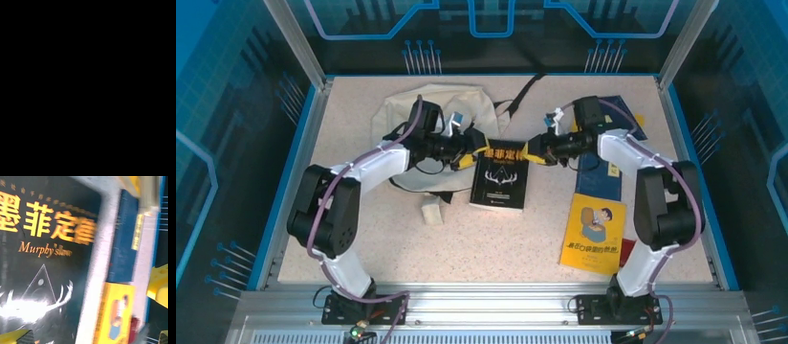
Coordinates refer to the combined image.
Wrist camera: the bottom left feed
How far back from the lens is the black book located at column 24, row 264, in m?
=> 0.164 m
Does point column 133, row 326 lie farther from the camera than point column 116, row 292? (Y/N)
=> Y
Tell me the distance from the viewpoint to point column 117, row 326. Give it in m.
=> 0.433 m
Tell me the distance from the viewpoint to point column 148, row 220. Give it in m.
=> 0.546 m
